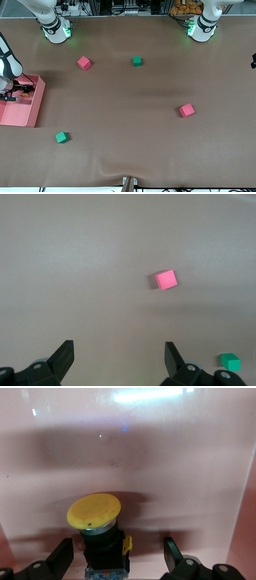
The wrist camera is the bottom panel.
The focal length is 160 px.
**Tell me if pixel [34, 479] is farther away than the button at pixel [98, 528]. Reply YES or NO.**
YES

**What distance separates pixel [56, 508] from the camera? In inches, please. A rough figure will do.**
5 inches from the camera.

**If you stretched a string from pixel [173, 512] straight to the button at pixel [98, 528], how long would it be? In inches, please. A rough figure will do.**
About 3 inches.

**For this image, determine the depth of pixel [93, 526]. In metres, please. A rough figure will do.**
Maybe 0.10 metres.

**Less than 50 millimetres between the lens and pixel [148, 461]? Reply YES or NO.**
NO

